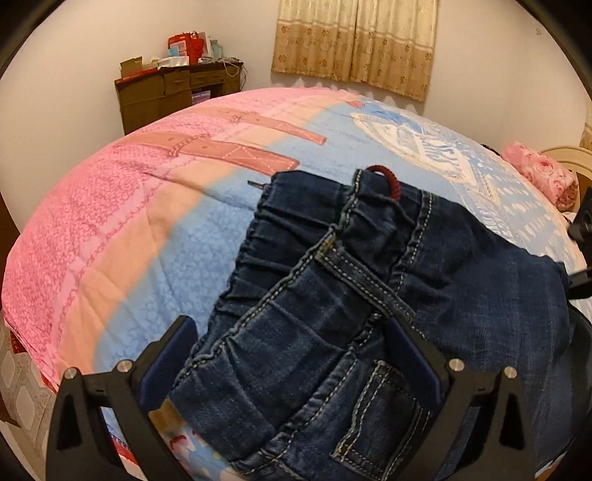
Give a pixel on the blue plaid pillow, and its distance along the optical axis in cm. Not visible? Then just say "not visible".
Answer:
not visible
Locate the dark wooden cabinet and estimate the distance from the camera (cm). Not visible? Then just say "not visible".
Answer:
(163, 96), 110.6cm
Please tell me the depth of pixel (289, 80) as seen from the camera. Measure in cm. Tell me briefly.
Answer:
About 178.9cm.
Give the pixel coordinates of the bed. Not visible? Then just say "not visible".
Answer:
(111, 237)
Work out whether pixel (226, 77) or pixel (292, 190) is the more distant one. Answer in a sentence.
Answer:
That would be pixel (226, 77).
